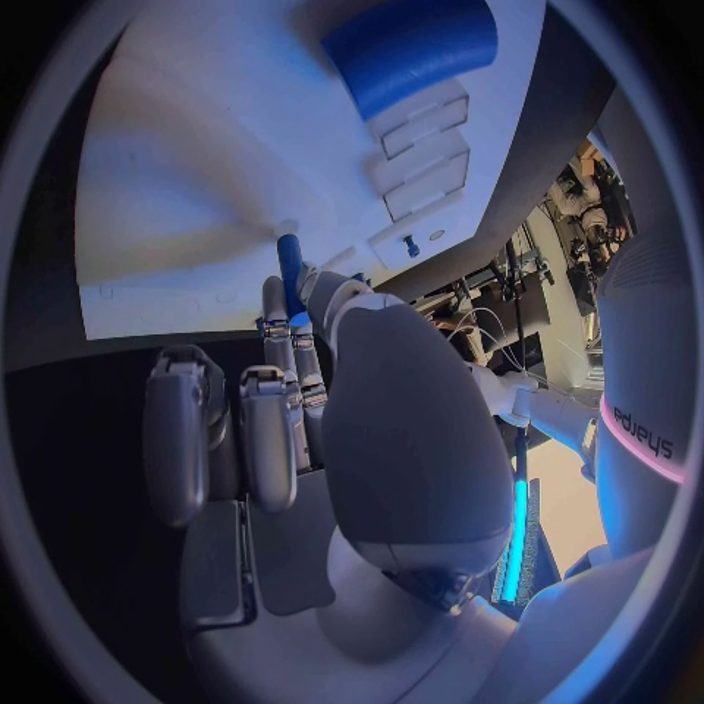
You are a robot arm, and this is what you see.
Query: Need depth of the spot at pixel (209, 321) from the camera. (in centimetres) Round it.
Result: 22 centimetres
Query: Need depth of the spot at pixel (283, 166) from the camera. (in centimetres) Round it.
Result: 9 centimetres
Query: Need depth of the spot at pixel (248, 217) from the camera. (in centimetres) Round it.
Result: 11 centimetres
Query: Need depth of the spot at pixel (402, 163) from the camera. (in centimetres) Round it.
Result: 10 centimetres
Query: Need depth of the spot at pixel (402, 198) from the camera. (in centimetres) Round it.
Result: 12 centimetres
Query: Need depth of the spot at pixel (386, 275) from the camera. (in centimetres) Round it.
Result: 32 centimetres
